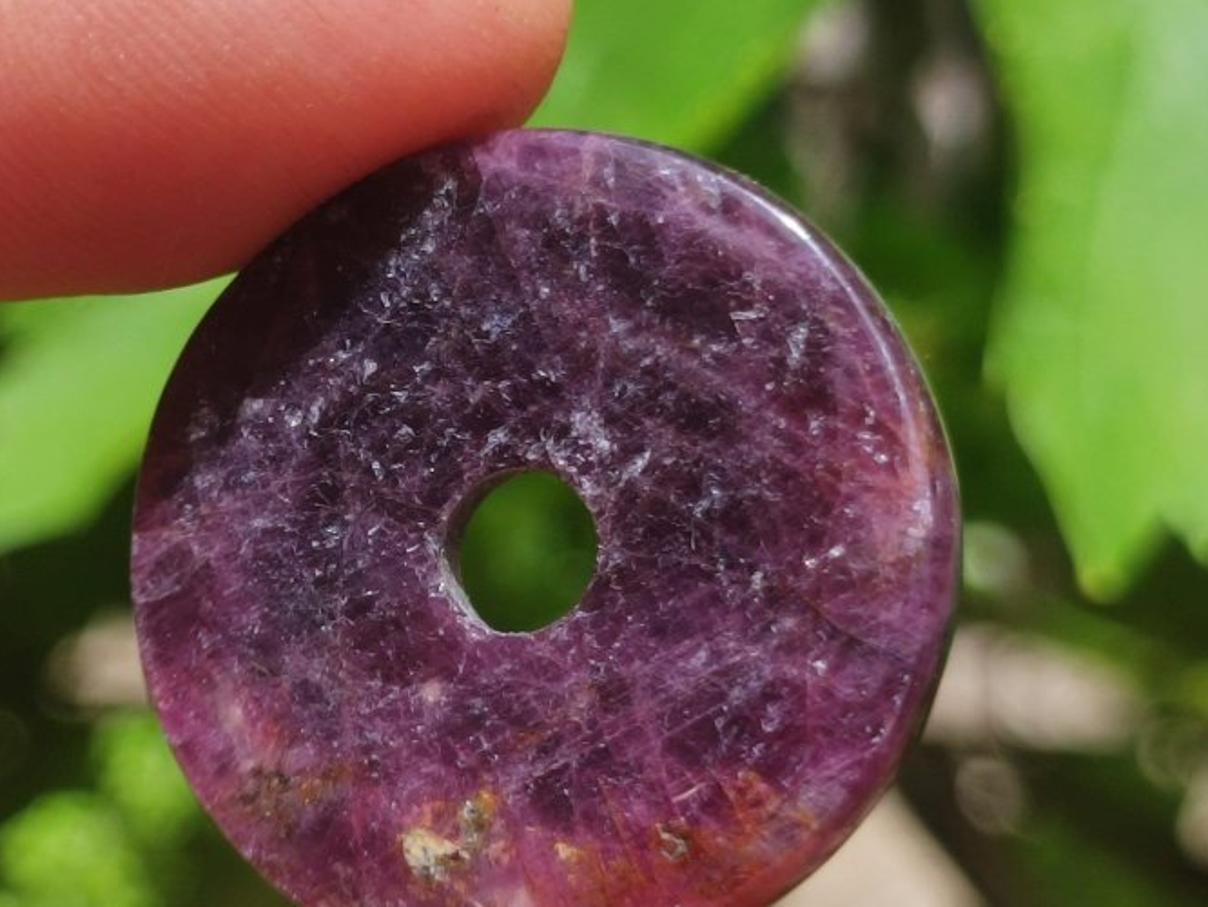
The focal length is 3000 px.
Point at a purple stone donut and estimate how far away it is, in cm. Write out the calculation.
Location: (677, 606)
Endpoints: (200, 789), (878, 305)
Size in the image = sqrt((878 - 200)^2 + (789 - 305)^2) = 833 px
Physical size ≈ 2.9 cm
Depth = focal length * physical size / size in the image = 3000 * 2.9 / 833 = 10.4 cm
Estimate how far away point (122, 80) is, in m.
0.117
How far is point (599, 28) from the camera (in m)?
0.128
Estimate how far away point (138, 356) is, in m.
0.125
